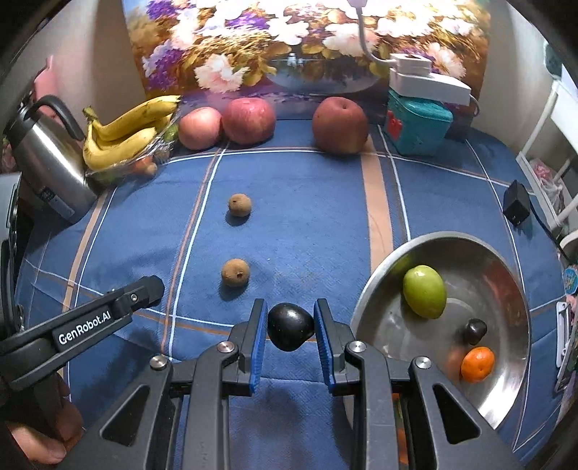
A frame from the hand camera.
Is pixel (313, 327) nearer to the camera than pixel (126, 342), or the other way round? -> pixel (313, 327)
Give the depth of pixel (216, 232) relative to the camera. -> 23.8 cm
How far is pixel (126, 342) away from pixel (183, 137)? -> 29.1 cm
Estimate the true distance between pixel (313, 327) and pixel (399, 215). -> 17.4 cm
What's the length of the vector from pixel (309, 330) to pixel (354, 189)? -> 18.4 cm
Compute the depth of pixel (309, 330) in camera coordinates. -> 12.0 cm
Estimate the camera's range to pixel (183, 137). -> 27.8 cm
